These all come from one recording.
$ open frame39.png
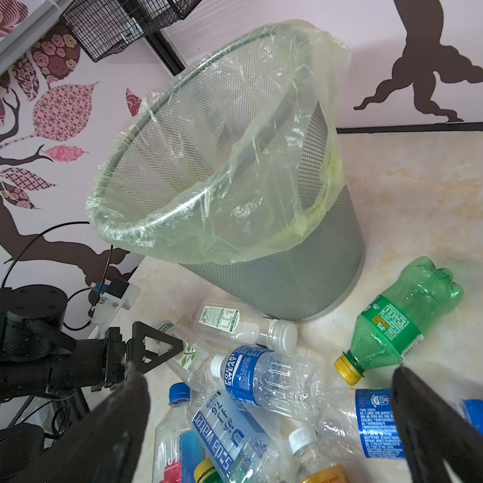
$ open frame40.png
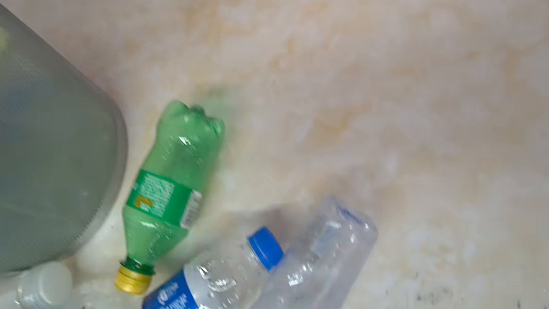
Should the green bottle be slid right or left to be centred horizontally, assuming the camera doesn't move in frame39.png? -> left
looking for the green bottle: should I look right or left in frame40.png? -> left
